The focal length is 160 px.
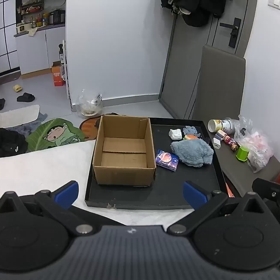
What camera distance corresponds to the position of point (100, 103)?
1.338m

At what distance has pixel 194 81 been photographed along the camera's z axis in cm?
115.9

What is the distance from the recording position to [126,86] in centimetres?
144.2

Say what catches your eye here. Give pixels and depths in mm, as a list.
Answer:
- small blue rag [191, 130]: 589 mm
- black tray [155, 198]: 415 mm
- fluffy blue-grey cloth [192, 154]: 473 mm
- white folded wad [175, 134]: 559 mm
- empty open cardboard box [124, 150]: 511 mm
- purple tissue pack [166, 160]: 484 mm

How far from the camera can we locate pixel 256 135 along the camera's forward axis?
2.086ft

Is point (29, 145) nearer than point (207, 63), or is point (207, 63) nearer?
point (207, 63)

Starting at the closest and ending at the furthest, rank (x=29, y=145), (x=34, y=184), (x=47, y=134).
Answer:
1. (x=34, y=184)
2. (x=29, y=145)
3. (x=47, y=134)

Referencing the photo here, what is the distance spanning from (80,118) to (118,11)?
957 mm

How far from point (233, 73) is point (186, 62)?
0.599 meters

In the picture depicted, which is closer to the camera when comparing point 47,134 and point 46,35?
point 47,134

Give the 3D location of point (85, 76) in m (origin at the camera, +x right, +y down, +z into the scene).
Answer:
(-0.447, -0.539, 1.209)

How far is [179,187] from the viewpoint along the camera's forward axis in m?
0.445

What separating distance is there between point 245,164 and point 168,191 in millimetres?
411

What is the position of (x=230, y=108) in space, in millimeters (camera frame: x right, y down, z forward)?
(500, -177, 765)

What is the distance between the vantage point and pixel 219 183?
457 mm

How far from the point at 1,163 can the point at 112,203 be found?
437 mm

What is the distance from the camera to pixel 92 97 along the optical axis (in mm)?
1284

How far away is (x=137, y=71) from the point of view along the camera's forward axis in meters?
1.371
